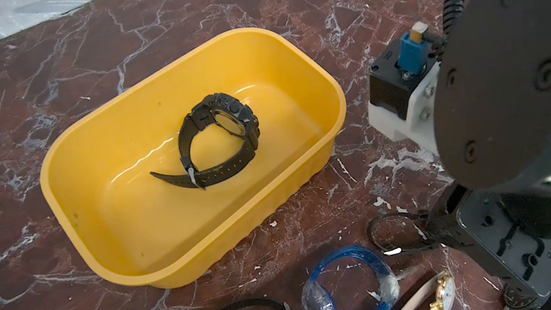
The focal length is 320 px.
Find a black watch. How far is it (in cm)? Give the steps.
Location: (220, 110)
Edges: (180, 128), (244, 167)
Span in the image = √((244 - 180)² + (167 - 128)²) = 75 px
True span ≈ 7.1 cm
Distance from the camera = focal length × true span / span in the image = 320 × 7.1 / 75 = 30.3 cm
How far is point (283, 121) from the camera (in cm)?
35.8
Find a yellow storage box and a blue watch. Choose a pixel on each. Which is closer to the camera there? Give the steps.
Yellow storage box: pixel (150, 231), depth ≈ 30.1 cm
Blue watch: pixel (318, 303), depth ≈ 24.5 cm
Compare the depths: 24.5 < 30.1
Closer to the camera: blue watch
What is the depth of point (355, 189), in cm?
32.9
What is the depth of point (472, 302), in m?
0.284
